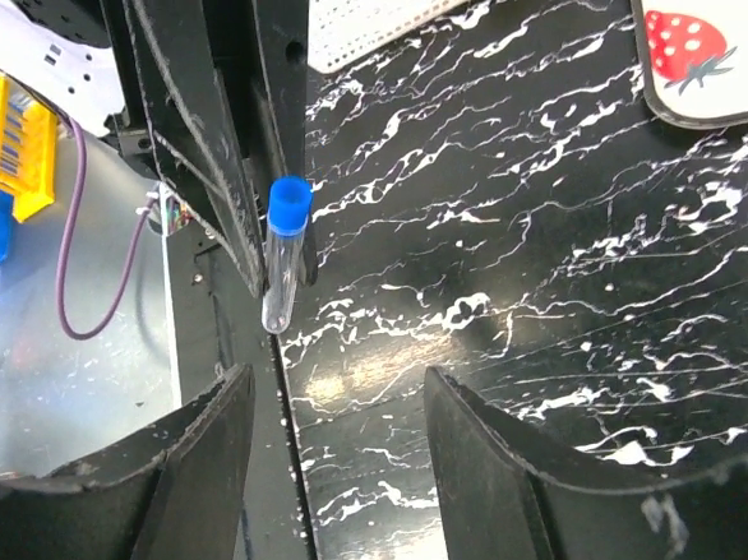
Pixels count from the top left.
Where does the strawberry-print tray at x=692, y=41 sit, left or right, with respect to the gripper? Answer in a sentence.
Measured against the claw, the strawberry-print tray at x=692, y=41 lies right.
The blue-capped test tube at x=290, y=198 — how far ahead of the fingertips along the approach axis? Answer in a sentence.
Only counting the approach direction, the blue-capped test tube at x=290, y=198 is forward of the fingertip plane by 4.2 centimetres.
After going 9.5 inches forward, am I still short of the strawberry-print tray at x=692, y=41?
yes
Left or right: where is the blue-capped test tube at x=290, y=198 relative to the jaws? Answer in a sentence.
To line up with the blue-capped test tube at x=290, y=198, the gripper must shift left.
